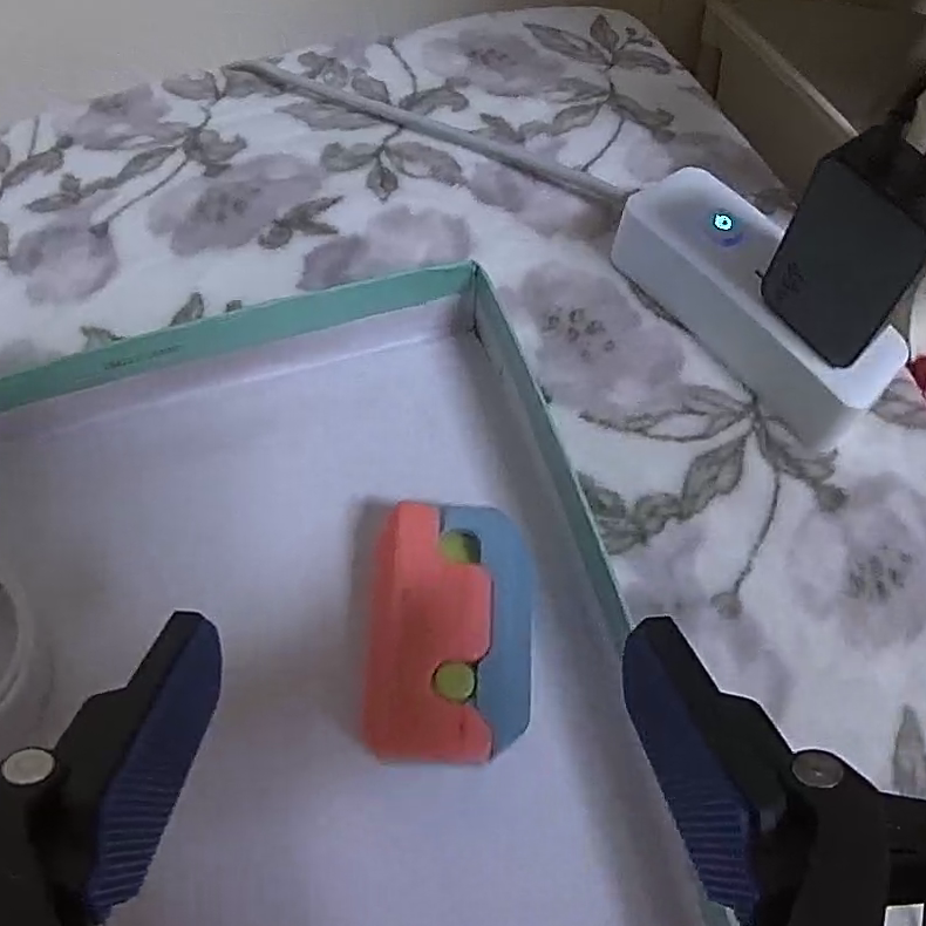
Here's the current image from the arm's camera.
Sliding the camera sideways to centre the shallow teal-rimmed box lid, which way should it move, right or left? Answer: Left.
Would it be wrong to deny that the shallow teal-rimmed box lid is to the right of the orange-and-blue block toy, from the camera's perspective? Answer: No.
Which of the two gets the smaller horizontal pixel coordinate, the orange-and-blue block toy or the black charger? Answer: The orange-and-blue block toy.
Turning the camera which way, left or right, would fail to move the white power strip toward the centre of the frame? Answer: Left.
